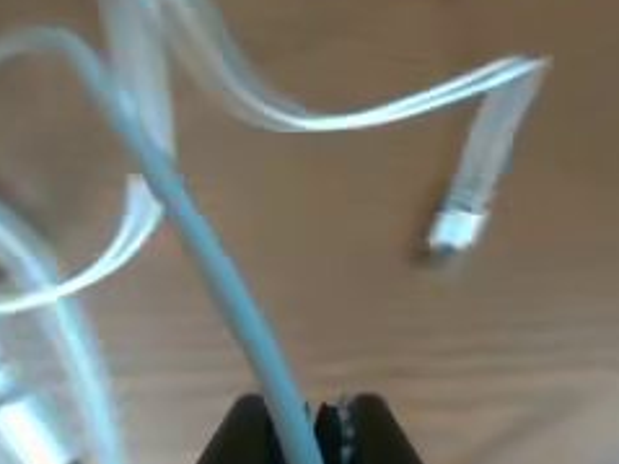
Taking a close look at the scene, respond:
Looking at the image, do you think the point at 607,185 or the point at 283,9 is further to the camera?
the point at 607,185

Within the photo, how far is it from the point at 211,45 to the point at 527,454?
0.213 meters

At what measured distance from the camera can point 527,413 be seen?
34.9 cm

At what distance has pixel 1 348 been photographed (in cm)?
23.9

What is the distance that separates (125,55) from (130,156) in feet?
0.097

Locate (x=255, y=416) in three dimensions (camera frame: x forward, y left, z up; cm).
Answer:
(8.9, 0.6, -1.9)

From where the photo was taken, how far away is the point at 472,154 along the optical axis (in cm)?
31.3

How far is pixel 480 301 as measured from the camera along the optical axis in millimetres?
326

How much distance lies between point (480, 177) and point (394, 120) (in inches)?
1.79

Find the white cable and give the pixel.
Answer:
[229,286]

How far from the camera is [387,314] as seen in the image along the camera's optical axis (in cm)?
30.5

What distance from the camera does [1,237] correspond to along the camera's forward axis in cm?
23.4

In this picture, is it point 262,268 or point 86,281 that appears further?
point 262,268

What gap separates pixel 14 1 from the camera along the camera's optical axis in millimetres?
223

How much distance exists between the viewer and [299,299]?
0.285 metres

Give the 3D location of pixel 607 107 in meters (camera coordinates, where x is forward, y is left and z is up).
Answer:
(0.345, -0.124, 0.052)

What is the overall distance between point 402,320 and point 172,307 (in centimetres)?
8.9

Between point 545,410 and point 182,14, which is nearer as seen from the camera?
point 182,14
